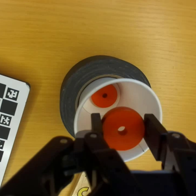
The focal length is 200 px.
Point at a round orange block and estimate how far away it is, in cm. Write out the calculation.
Location: (126, 140)
Edge pixels: (123, 106), (123, 150)
Span in the image = 150 - 106 = 44 px
Real span: about 3.7 cm
Depth = focal length * real span / span in the image = 200 * 3.7 / 44 = 16.8 cm
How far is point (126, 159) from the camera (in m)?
0.207
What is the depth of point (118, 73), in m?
0.242
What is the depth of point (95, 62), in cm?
23.5
